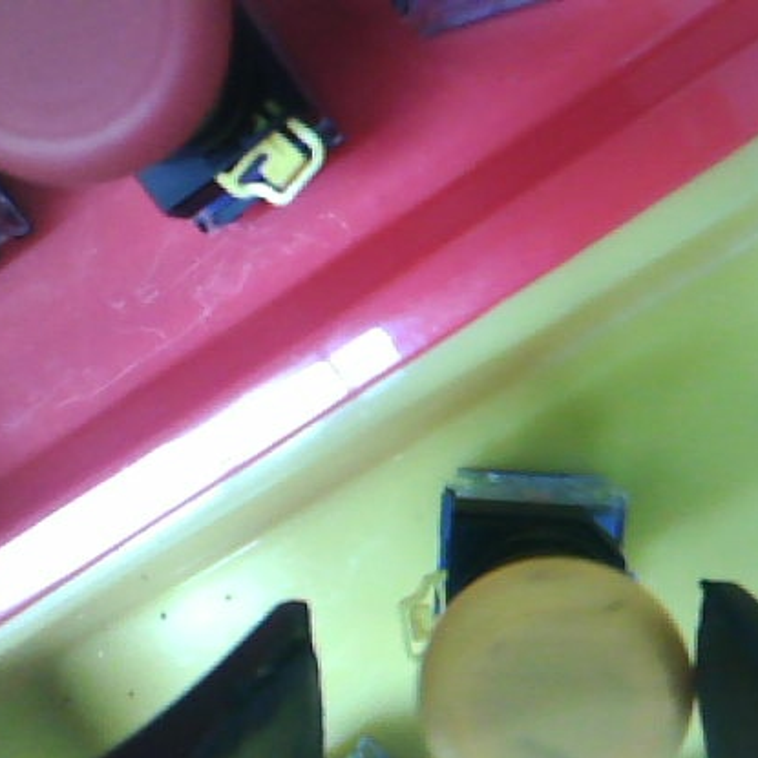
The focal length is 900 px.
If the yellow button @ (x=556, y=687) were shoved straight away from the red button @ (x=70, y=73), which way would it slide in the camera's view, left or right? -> right
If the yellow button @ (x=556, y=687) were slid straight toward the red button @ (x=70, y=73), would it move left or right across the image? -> left
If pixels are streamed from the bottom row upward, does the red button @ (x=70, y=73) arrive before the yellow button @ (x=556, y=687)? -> no
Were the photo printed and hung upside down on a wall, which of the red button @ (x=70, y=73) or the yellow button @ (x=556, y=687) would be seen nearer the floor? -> the red button
